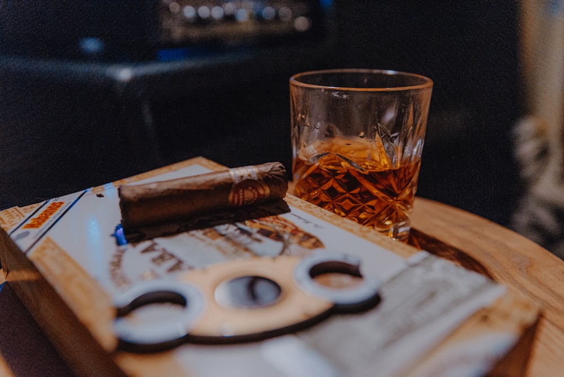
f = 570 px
* **object width the clear drinking glass at pixel (359, 143):** 3 inches
* **object length the glass rim:** 3 inches
* **the amber liquid in glass at pixel (359, 185) size along longest axis:** 3 inches
* **nearer item, the clear drinking glass at pixel (359, 143) vs the cigar:** the cigar
